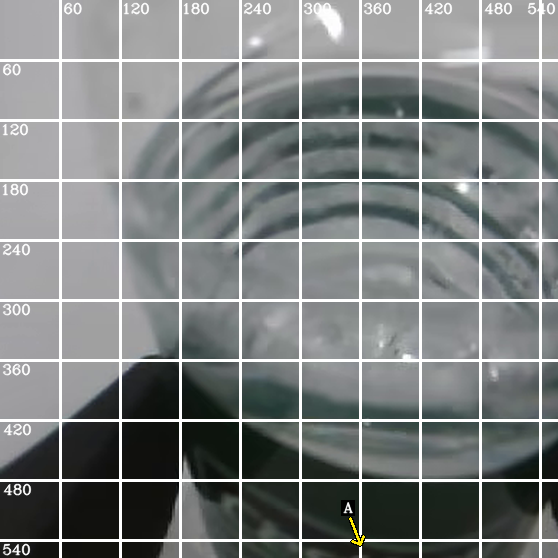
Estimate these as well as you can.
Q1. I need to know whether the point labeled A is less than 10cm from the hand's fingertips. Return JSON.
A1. {"value": true}

